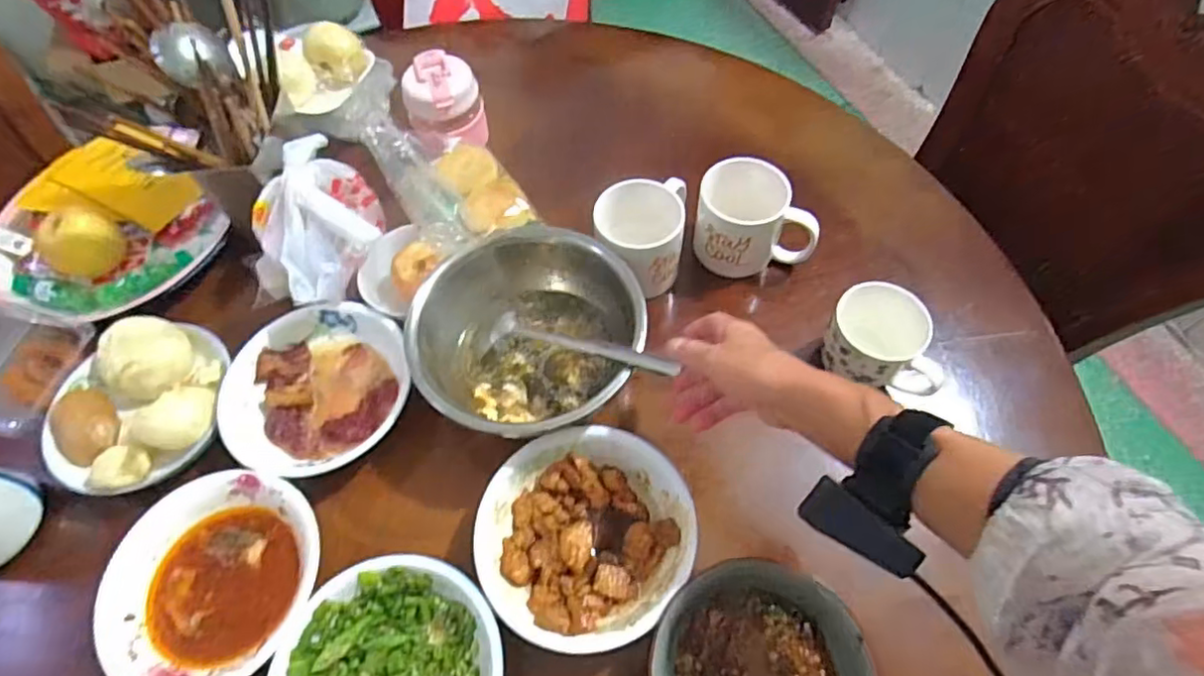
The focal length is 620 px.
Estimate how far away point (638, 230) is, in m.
0.616
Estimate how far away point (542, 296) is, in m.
0.543
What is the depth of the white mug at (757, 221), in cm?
66.0
